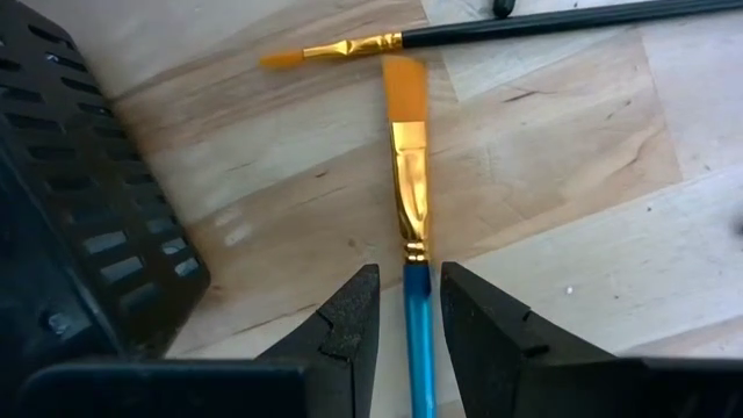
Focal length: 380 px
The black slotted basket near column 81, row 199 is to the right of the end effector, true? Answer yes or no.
no
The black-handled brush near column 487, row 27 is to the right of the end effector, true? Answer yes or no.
yes
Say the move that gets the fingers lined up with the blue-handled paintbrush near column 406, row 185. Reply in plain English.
0.00 m to the left and 0.03 m up.
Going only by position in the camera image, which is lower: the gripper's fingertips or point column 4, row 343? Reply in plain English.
Point column 4, row 343 is lower in the camera image.
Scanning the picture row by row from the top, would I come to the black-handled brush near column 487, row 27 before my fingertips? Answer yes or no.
Yes.
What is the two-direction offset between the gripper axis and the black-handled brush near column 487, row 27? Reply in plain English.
It's 0.02 m to the right and 0.07 m up in the gripper's frame.
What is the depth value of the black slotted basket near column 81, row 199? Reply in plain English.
Roughly 0.08 m from the viewpoint.
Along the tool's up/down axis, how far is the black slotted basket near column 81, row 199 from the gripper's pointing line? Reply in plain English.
The black slotted basket near column 81, row 199 is 0.03 m up.
